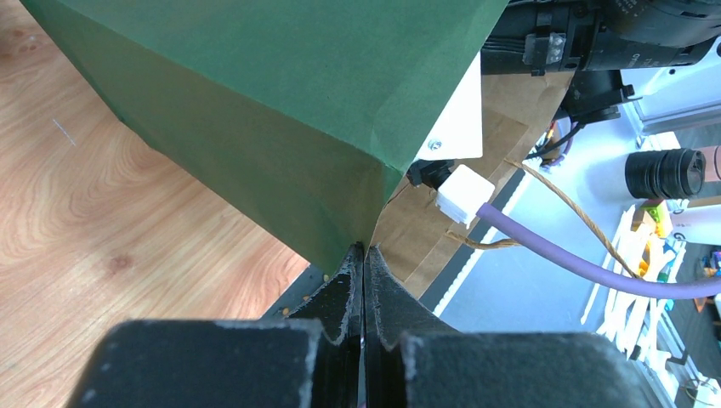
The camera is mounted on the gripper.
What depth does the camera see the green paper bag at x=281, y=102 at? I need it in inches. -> 4.5
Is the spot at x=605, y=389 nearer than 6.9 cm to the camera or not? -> yes
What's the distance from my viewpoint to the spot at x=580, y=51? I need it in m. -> 0.179
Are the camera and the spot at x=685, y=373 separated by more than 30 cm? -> yes
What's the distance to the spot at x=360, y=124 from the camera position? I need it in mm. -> 105
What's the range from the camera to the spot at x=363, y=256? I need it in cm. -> 12.7
